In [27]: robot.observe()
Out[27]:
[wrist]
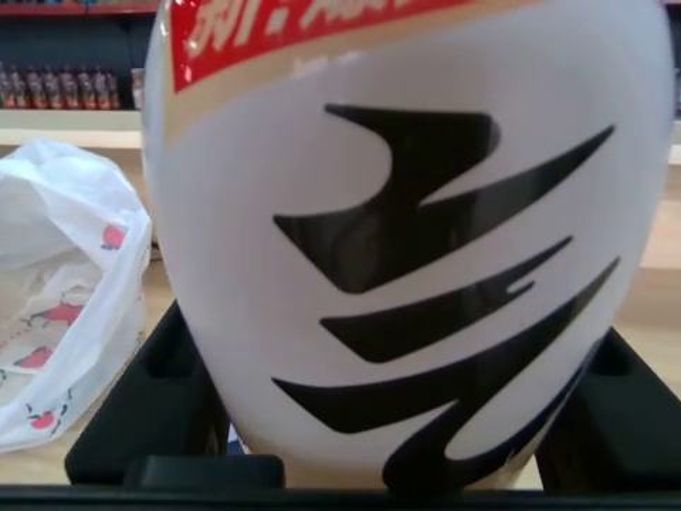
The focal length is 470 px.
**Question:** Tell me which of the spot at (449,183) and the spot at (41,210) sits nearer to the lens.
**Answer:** The spot at (449,183).

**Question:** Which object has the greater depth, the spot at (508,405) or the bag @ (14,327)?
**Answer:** The bag @ (14,327).

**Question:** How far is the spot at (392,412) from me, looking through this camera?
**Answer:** About 2.5 in.

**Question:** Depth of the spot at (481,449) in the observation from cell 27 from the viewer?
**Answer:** About 2.7 in.

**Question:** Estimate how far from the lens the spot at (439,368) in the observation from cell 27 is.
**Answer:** About 2.4 in.

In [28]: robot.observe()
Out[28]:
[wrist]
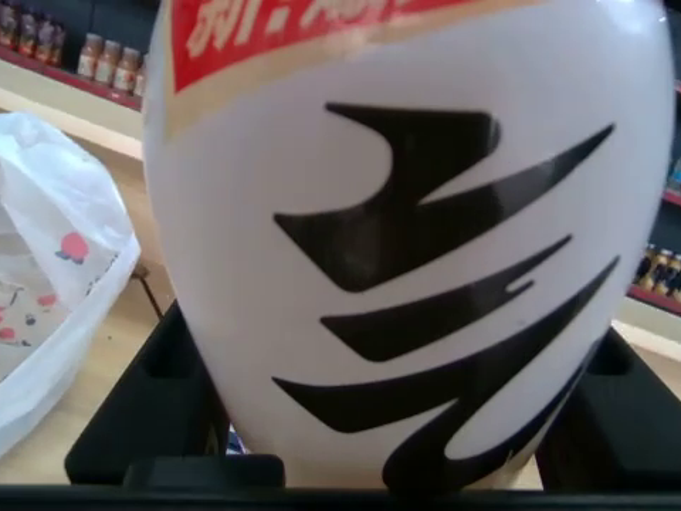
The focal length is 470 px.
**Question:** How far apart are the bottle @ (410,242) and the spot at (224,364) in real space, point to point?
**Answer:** About 1.4 in.

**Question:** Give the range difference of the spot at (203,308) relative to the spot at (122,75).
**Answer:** About -65.8 in.

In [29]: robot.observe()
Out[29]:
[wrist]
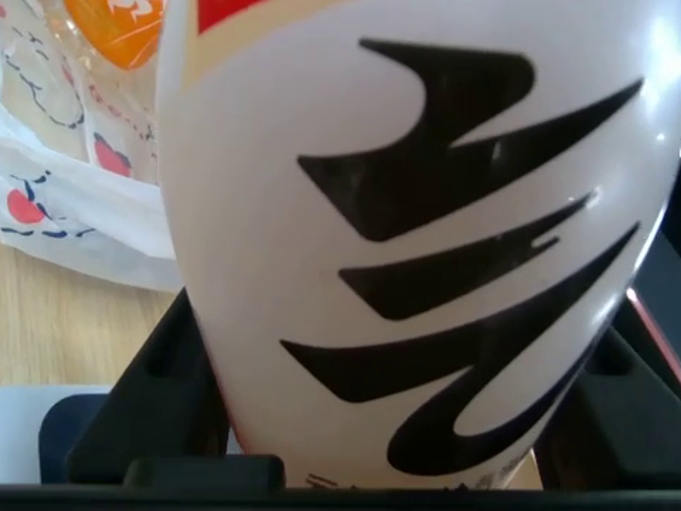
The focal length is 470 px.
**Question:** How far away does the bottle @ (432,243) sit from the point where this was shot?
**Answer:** About 2.1 in.

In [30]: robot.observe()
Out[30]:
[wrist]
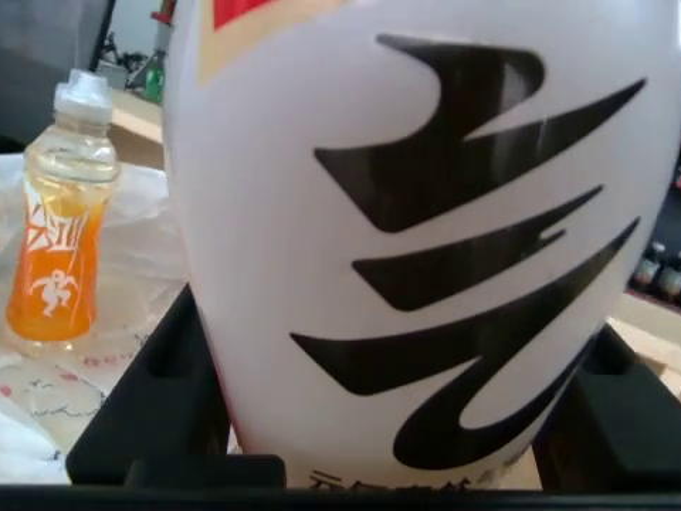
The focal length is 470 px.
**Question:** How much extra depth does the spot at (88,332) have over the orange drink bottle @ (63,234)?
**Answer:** About 2.5 in.

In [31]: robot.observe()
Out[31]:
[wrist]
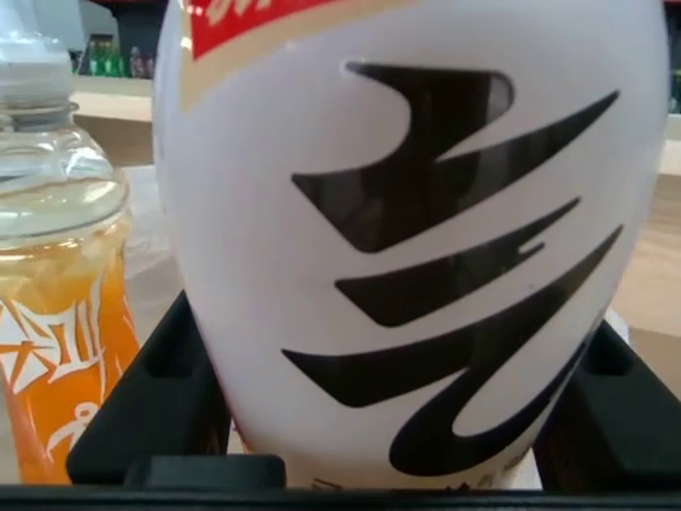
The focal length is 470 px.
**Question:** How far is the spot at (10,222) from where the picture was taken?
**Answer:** About 6.1 in.

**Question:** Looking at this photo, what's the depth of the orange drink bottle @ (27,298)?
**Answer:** About 6.5 in.

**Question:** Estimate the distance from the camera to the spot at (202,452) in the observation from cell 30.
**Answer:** About 2.9 in.

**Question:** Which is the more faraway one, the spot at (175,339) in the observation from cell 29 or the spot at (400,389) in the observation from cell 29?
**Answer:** The spot at (175,339) in the observation from cell 29.

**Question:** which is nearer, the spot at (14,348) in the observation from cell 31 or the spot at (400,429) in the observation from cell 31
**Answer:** The spot at (400,429) in the observation from cell 31.

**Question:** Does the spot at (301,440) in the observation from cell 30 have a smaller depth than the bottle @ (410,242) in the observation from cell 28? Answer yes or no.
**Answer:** No.

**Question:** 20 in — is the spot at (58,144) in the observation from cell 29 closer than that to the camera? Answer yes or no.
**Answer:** Yes.

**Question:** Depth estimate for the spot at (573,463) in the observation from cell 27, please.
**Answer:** About 3.0 in.

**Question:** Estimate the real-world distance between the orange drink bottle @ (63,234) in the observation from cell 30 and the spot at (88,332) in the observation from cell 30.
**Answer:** About 4.2 in.

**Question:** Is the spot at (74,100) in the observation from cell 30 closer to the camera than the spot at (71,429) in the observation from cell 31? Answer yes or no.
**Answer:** No.

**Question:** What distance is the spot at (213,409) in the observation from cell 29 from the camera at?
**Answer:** About 3.2 in.

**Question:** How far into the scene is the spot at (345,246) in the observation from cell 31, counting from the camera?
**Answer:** About 2.1 in.

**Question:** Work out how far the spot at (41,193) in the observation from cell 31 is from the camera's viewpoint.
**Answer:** About 6.2 in.

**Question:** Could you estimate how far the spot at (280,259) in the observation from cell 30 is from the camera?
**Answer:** About 2.2 in.

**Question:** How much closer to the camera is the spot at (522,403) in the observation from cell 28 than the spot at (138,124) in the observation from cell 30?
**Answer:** 19.3 in.

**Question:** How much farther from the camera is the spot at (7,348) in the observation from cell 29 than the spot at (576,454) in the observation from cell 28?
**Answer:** 4.0 in.

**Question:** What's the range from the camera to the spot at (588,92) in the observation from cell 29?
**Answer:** About 1.9 in.

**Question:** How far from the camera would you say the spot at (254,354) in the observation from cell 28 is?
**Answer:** About 2.5 in.

